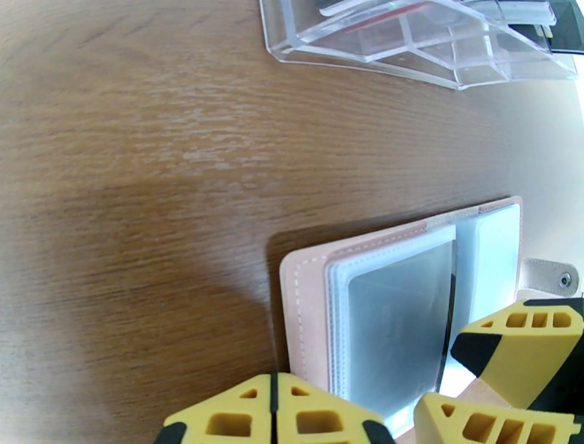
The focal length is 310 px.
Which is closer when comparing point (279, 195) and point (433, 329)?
point (279, 195)

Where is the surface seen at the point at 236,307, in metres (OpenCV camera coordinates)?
(-0.011, 0.021, 0.082)

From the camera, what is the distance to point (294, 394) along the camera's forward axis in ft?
0.251

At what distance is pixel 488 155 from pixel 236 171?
123 millimetres

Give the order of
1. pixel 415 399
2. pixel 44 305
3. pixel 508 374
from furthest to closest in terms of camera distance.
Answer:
pixel 415 399, pixel 508 374, pixel 44 305

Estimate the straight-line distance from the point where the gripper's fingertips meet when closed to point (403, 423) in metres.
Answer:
0.070

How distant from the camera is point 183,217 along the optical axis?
74 millimetres

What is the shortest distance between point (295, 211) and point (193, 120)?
0.037 meters

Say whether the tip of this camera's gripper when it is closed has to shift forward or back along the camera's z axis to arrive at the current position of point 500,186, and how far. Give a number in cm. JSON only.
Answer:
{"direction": "forward", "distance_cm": 3.6}

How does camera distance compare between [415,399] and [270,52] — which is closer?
[270,52]

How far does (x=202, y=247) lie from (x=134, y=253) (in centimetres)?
1.8

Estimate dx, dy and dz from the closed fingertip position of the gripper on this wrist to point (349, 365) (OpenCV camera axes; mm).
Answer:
(21, -5, 0)

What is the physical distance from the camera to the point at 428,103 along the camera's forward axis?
0.100m

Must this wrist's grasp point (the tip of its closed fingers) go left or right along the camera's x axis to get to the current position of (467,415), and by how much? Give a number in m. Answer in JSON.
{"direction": "right", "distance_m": 0.055}

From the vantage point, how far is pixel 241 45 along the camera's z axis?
0.240 feet

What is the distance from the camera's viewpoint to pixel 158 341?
2.95 inches

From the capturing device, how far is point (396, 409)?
0.344 ft

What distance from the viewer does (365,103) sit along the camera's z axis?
0.090 m

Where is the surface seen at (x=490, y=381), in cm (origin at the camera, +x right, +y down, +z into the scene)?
(9.3, 6.6, 9.5)

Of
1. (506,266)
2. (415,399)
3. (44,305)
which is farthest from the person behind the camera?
(506,266)

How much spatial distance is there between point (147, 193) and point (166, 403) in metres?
0.062

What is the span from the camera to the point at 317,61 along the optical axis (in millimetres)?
82

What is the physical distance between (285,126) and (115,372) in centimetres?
8.4

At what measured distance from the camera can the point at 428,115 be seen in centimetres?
10.1

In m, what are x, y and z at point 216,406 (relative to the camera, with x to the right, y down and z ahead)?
(-0.016, 0.045, 0.068)

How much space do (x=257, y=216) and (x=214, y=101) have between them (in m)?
0.032

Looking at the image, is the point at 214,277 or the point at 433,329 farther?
the point at 433,329
